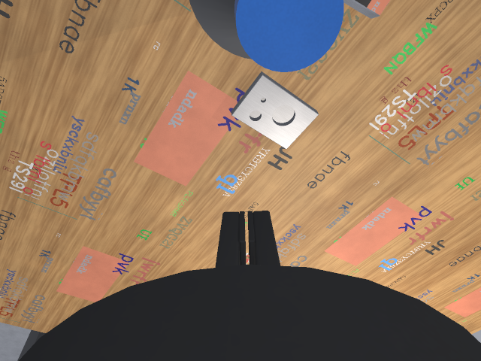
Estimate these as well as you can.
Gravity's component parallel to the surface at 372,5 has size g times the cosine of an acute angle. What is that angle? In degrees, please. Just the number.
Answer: 73
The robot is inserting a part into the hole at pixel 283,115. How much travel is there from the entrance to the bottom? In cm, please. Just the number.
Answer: 0.6
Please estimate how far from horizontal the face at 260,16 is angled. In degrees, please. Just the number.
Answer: 0
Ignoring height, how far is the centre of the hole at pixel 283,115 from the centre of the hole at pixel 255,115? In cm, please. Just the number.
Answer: 2.9
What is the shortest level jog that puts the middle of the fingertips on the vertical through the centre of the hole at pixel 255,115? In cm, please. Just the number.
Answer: 7.8
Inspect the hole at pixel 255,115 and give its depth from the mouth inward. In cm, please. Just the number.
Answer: 0.7
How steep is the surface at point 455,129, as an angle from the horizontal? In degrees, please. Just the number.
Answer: 0
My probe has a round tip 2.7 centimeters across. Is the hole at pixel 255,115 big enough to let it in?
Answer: No
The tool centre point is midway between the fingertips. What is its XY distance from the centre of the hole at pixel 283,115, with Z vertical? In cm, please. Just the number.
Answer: 9.1
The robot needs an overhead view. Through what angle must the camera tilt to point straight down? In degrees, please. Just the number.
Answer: 39
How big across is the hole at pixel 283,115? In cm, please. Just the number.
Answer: 2.4
